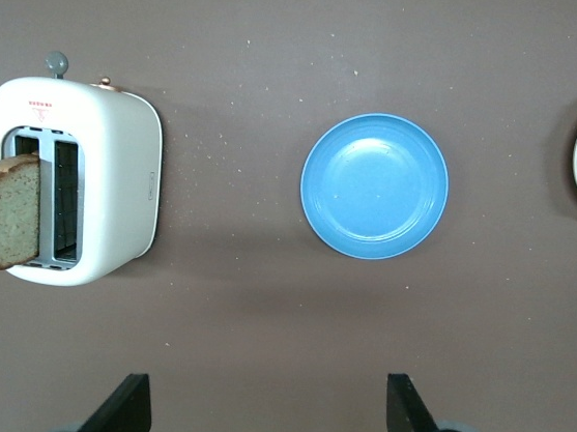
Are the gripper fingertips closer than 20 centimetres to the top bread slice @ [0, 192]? No
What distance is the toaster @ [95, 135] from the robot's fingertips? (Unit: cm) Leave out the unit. 35.1
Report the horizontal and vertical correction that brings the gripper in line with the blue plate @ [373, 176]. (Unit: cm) right by 11.7 and up by 10.2
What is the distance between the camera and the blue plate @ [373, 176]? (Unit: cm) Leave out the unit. 55.6
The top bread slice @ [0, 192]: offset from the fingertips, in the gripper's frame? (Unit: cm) left by 26.4, up by 7.9 and forward by 21.2
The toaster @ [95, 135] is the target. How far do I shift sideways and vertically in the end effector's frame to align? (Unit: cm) left by 19.5 and up by 13.8
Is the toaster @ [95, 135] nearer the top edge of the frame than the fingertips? Yes
